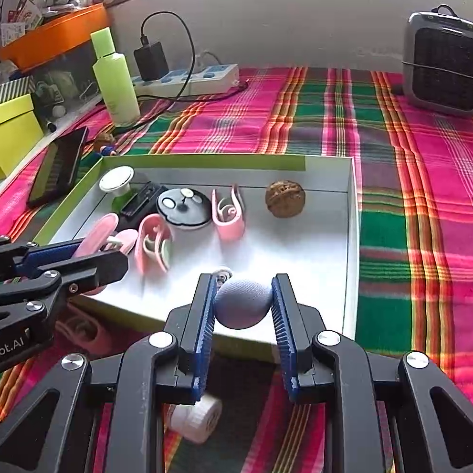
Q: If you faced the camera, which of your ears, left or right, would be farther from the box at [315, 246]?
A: right
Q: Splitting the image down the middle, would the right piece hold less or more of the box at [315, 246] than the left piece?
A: more
